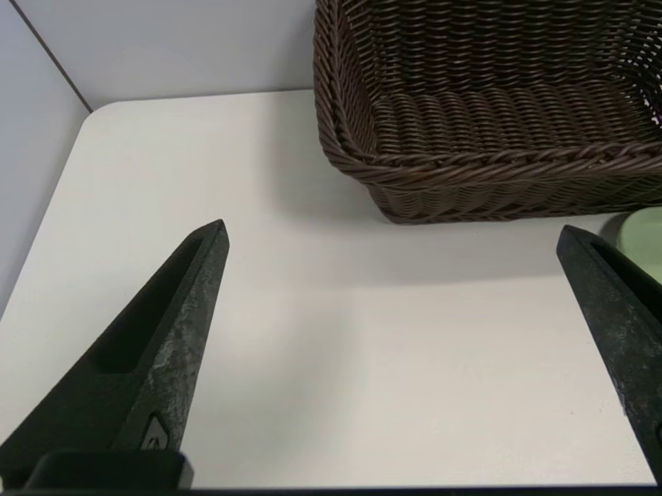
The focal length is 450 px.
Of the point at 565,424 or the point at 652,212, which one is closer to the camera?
the point at 565,424

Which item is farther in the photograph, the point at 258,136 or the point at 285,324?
the point at 258,136

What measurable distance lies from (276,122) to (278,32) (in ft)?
0.242

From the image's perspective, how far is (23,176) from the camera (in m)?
0.357

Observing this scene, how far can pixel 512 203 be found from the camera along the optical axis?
0.296m

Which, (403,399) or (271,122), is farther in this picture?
(271,122)

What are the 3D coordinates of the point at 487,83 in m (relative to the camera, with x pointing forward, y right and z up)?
(0.379, 0.136, 0.143)

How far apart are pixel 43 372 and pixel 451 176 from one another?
28.2 cm

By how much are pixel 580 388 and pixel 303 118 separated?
30.1 cm

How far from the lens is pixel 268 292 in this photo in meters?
0.310

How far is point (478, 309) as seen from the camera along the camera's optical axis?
0.286 metres

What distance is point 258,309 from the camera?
0.303 meters

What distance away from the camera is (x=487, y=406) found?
25.4 centimetres

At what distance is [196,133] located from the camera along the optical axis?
40.3 centimetres

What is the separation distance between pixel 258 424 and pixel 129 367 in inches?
8.07

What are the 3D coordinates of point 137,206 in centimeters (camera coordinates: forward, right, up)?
(36.4, -15.3, 3.3)

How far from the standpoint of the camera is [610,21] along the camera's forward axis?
0.337m

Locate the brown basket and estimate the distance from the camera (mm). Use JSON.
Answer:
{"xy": [538, 166], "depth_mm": 220}
